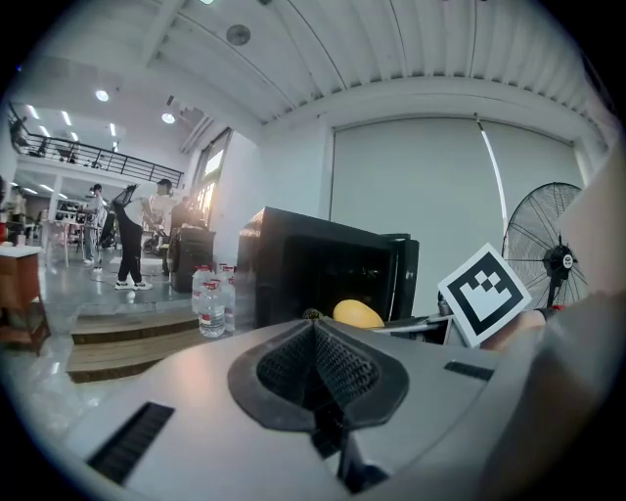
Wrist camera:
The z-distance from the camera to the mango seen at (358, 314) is 0.20 metres.
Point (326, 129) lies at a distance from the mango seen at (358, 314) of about 2.35 metres.
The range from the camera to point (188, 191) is 3.98 metres.
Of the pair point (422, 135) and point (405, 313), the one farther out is point (422, 135).
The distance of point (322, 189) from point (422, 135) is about 1.47 metres.
